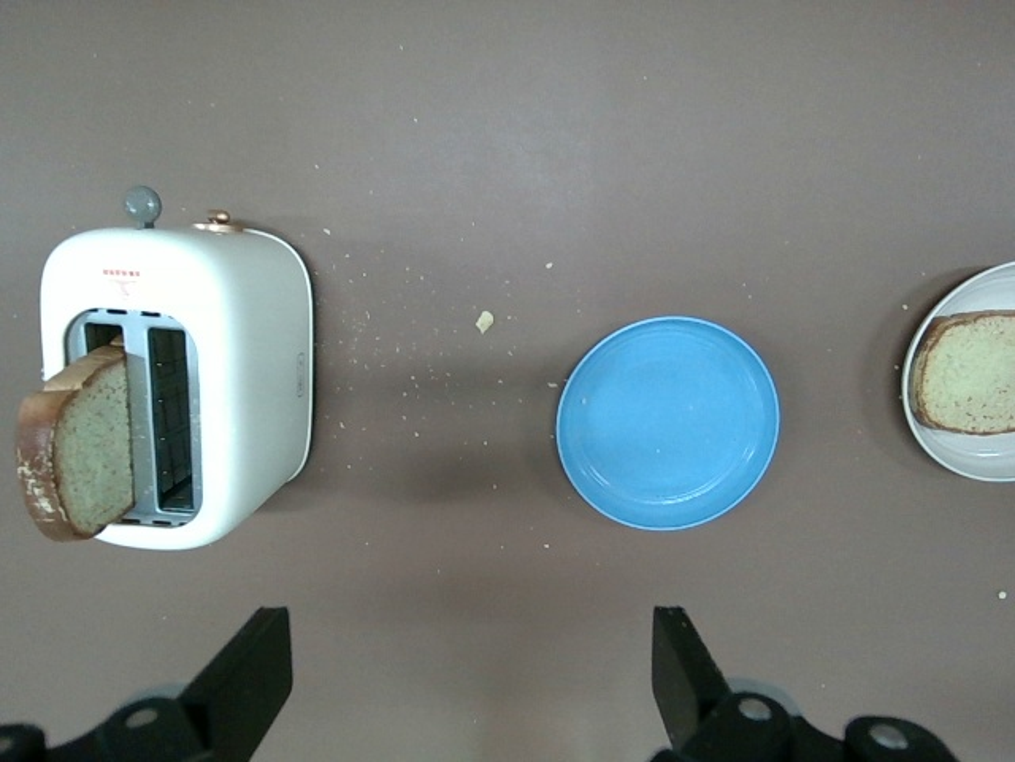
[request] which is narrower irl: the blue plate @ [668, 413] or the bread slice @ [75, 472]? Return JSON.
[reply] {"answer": "bread slice"}
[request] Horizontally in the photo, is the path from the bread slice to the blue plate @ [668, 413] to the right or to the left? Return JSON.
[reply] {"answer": "right"}
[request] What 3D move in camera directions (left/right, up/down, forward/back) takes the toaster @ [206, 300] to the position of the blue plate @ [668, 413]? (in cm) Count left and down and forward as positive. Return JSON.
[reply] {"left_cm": -33.8, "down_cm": 7.9, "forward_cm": 16.9}
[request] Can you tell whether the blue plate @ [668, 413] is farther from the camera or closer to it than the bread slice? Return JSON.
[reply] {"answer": "farther"}
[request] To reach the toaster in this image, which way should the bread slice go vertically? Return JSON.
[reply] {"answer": "up"}
